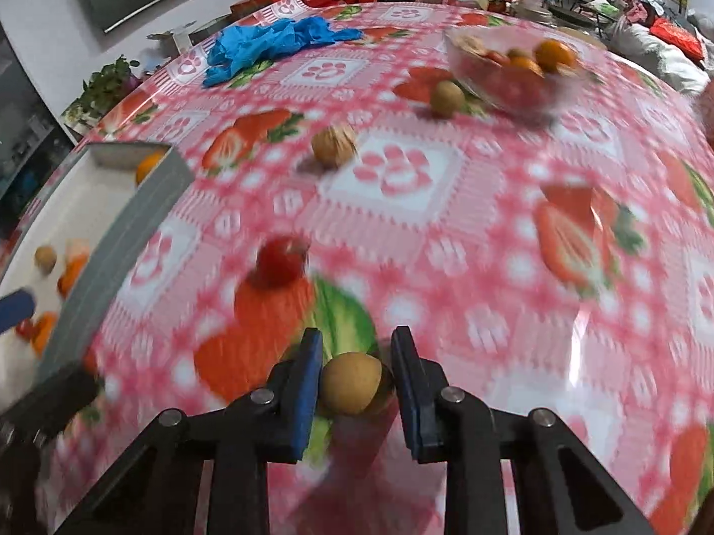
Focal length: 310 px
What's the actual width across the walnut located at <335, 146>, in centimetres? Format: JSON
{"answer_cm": 2.6}
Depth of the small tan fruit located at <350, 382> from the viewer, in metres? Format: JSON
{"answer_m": 0.101}
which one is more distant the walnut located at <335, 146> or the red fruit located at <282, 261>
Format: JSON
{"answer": "walnut"}
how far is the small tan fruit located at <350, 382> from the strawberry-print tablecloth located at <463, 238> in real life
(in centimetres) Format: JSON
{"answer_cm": 9.3}
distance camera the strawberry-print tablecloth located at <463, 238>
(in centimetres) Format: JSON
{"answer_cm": 15.2}
